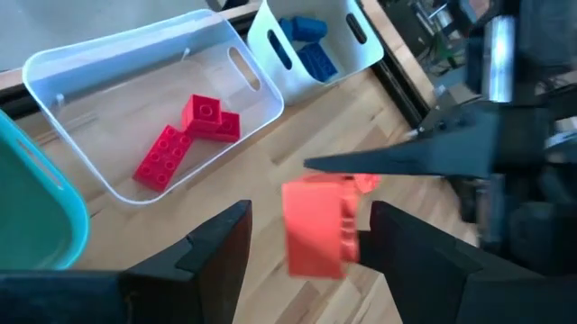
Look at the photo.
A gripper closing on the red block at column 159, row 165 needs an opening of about 0.03 m.
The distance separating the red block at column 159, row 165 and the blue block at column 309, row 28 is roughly 0.32 m.
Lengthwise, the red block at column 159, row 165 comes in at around 0.06 m.
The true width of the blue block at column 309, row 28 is 0.03 m.
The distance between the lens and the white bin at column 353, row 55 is 0.50 m.
